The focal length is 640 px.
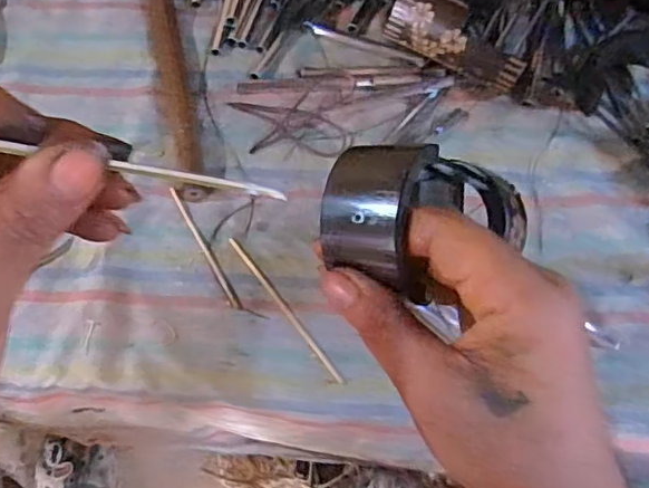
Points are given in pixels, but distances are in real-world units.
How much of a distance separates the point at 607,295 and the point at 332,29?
27.7 centimetres

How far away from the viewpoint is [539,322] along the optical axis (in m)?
0.23

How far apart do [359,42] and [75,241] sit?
271 millimetres

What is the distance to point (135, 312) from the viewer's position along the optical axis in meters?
0.41

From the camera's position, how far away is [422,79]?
505 mm

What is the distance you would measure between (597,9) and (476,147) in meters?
0.17

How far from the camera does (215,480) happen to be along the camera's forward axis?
33.14 inches

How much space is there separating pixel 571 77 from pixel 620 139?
0.06 m

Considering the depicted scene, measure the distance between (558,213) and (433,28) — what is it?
156 millimetres

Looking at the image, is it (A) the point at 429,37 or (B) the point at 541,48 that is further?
(B) the point at 541,48

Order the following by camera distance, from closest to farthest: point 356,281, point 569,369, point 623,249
point 569,369
point 356,281
point 623,249

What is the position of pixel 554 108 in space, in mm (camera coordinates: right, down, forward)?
(162, -98, 507)

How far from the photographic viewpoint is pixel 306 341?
423mm

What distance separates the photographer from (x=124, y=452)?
2.772ft

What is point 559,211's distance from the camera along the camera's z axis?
48.3cm

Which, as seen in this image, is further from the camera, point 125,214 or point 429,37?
point 429,37

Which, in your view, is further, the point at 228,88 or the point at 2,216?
the point at 228,88

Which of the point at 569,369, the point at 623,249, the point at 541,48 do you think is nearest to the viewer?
the point at 569,369

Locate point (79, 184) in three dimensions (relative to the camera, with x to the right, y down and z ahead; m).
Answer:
(-0.071, -0.017, 0.177)

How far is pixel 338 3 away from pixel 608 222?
25.8 cm

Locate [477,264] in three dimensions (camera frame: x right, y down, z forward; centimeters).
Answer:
(5.3, 0.7, 24.3)

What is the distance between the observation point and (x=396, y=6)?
479 mm

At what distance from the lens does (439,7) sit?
47.6 centimetres
